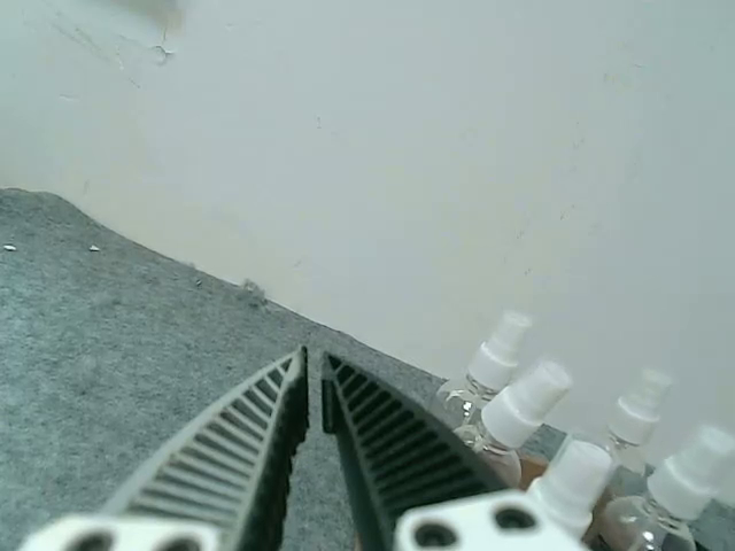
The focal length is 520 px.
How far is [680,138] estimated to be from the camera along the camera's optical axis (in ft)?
1.30

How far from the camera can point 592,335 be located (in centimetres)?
46.8

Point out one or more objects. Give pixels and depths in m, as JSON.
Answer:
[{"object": "white wall", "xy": [402, 138], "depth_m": 0.442}]

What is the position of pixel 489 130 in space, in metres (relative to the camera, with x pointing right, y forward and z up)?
(0.107, 0.424, 0.116)

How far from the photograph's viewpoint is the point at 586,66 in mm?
391

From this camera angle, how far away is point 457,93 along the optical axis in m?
0.42

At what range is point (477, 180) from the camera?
17.38 inches

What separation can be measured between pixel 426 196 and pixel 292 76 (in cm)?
15.4

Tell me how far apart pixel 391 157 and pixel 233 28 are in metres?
0.17

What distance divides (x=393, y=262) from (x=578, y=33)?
23.3 cm

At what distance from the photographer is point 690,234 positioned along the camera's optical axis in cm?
41.9

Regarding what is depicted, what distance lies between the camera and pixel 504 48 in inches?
15.72

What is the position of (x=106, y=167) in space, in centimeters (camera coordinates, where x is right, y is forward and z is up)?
(-24.0, 49.7, 10.1)

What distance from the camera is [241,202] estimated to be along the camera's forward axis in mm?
491

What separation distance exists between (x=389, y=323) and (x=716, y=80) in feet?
1.06
